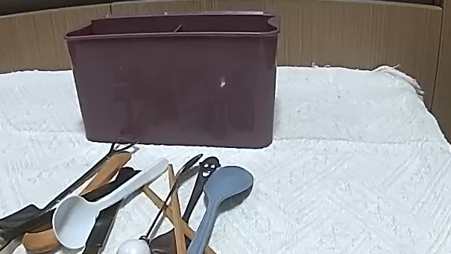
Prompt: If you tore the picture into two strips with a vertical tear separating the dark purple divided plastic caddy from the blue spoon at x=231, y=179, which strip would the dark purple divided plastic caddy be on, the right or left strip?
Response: left

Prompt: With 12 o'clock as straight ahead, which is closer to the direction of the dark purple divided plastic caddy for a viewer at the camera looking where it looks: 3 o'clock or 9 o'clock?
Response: 9 o'clock

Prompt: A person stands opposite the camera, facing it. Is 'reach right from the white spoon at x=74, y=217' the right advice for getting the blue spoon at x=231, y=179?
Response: no

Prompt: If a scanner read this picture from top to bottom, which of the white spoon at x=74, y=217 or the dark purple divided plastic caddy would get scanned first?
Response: the dark purple divided plastic caddy

